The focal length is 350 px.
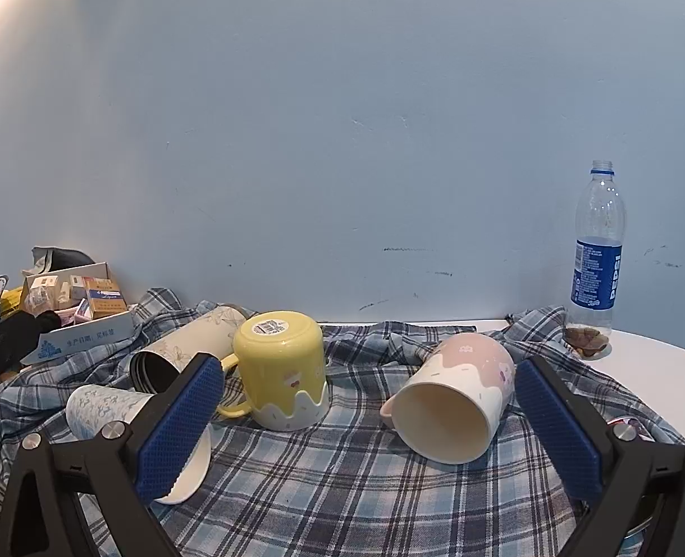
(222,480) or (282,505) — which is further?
(222,480)

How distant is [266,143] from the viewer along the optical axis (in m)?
0.46

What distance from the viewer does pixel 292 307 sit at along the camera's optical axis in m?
0.53

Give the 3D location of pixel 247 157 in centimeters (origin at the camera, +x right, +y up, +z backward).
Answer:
(-14.0, 17.4, -46.9)

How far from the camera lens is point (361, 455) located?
26.4 cm

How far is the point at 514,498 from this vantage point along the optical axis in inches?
7.59

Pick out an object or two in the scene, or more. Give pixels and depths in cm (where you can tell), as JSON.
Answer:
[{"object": "yellow mug", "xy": [281, 367], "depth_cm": 28.0}, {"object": "clear Pepsi bottle", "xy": [595, 254]}]

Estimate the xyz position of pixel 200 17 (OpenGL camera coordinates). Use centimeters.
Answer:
(-24.2, 41.4, -40.4)

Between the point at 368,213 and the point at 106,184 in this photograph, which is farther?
the point at 106,184

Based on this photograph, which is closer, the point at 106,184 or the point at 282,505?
the point at 282,505

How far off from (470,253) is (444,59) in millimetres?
278

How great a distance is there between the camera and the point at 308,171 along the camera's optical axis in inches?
18.27

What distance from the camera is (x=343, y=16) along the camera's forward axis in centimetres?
38.3

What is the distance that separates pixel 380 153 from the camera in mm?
442

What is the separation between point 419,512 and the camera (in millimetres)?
200

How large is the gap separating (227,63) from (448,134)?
0.35 metres

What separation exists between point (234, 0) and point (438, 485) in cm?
66.0

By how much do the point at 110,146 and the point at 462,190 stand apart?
23.87 inches
